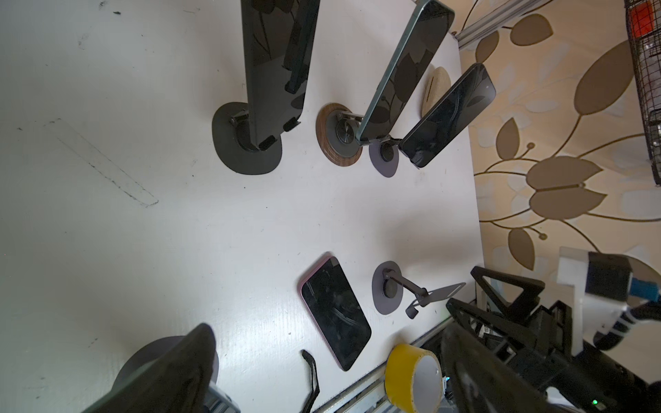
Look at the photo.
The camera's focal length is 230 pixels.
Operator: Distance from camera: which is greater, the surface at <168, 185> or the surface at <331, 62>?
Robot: The surface at <331, 62>
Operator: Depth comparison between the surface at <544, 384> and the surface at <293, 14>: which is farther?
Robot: The surface at <544, 384>
